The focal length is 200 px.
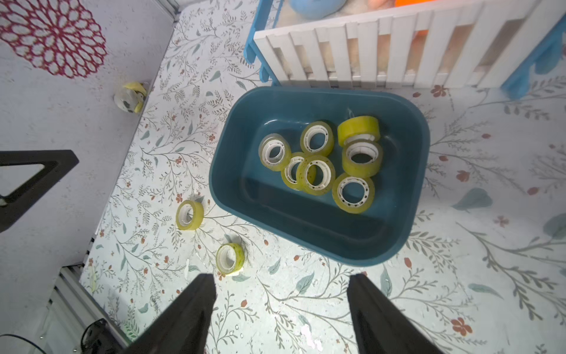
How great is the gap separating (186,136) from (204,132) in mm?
52

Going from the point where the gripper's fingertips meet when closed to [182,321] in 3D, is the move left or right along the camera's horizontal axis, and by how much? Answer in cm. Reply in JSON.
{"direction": "left", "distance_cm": 3.5}

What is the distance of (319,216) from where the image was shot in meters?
0.266

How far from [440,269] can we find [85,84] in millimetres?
771

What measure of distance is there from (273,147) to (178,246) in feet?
0.813

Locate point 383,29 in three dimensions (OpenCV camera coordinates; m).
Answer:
(0.102, -0.133, 0.196)

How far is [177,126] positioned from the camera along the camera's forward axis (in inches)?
17.59

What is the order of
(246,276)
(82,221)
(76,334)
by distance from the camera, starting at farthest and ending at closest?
(82,221) → (76,334) → (246,276)

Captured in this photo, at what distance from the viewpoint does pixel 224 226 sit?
0.332 metres

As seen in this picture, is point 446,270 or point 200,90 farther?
point 200,90

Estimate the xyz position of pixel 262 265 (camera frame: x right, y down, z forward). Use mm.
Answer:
(-26, 124, 288)

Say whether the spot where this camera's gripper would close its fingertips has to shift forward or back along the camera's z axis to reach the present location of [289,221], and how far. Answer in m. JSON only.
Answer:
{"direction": "forward", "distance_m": 0.182}

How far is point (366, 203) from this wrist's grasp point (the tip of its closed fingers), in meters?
0.168

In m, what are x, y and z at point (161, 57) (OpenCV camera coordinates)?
(-0.372, -0.339, 0.618)

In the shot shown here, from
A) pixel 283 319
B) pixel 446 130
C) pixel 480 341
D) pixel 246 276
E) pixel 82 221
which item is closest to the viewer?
pixel 480 341

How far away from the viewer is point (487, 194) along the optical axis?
0.667 ft

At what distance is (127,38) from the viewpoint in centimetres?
54.3

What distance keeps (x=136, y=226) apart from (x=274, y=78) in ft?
1.318

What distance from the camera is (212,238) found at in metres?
0.336

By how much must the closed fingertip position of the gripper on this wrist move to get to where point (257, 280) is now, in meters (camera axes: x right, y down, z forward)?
(-0.034, 0.092, 0.190)

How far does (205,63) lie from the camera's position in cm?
45.7

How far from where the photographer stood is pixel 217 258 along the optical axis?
301 millimetres

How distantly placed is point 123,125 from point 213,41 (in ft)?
1.154

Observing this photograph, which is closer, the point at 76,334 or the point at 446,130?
the point at 446,130

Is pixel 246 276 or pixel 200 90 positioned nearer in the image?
pixel 246 276

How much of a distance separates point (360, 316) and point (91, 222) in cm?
71.8

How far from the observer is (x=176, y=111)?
461 mm
